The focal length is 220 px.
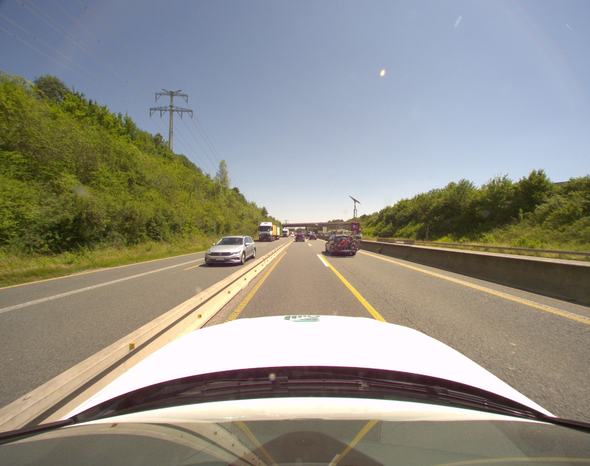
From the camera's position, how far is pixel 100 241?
13855 millimetres

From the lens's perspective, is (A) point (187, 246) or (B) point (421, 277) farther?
(A) point (187, 246)

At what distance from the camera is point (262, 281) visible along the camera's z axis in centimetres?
717

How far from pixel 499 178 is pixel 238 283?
4830 centimetres

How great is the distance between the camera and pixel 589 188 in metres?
27.4

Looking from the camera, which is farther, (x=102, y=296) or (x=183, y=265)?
(x=183, y=265)

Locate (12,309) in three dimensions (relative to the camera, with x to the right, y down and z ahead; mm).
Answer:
(-5982, 1599, 4605)

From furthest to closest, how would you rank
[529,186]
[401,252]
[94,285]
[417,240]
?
[417,240] > [529,186] > [401,252] > [94,285]

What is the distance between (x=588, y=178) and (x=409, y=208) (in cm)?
3918

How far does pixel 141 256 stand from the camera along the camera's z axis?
44.1ft

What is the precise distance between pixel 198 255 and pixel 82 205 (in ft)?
22.6

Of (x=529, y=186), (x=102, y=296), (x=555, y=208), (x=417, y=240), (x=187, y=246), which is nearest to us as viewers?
(x=102, y=296)

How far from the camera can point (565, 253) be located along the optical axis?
20.2 meters

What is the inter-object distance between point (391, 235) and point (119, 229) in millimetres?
67957

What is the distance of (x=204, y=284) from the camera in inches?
268

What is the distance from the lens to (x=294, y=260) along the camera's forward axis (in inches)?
491

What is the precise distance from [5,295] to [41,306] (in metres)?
2.08

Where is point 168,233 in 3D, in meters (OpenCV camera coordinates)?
(-12.22, 0.14, 20.61)

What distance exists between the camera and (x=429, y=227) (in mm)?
44781

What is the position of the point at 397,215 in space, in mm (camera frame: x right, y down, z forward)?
(31667, -5238, 70829)

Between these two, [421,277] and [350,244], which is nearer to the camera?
[421,277]

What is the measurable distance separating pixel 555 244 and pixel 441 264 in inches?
1067

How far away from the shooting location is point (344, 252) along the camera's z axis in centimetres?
1341
